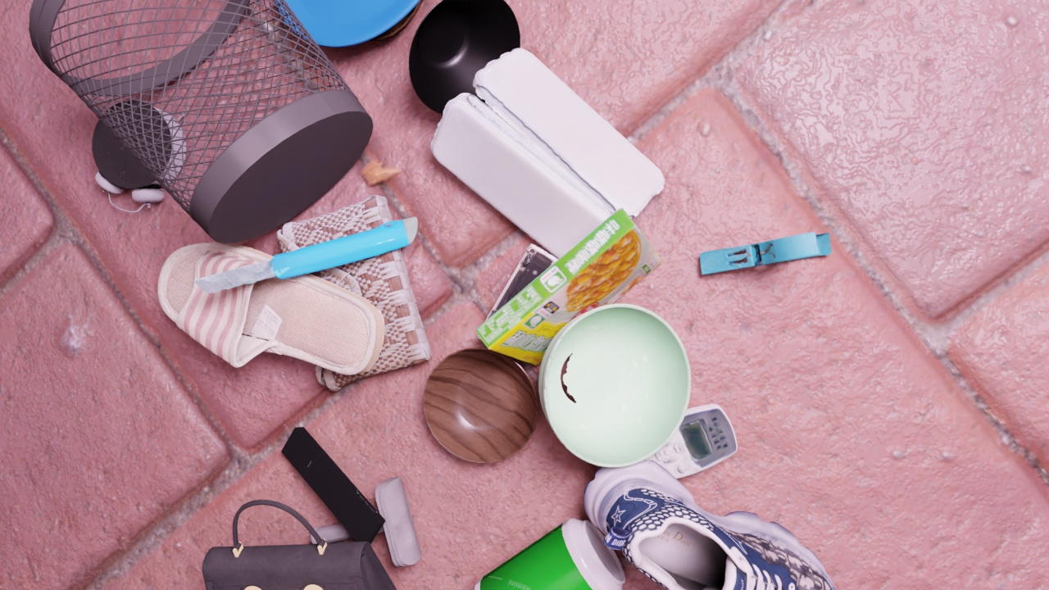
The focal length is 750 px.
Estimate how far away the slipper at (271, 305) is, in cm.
76.1
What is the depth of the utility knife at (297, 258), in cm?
73.8
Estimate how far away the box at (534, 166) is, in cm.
74.9
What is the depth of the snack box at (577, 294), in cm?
70.5
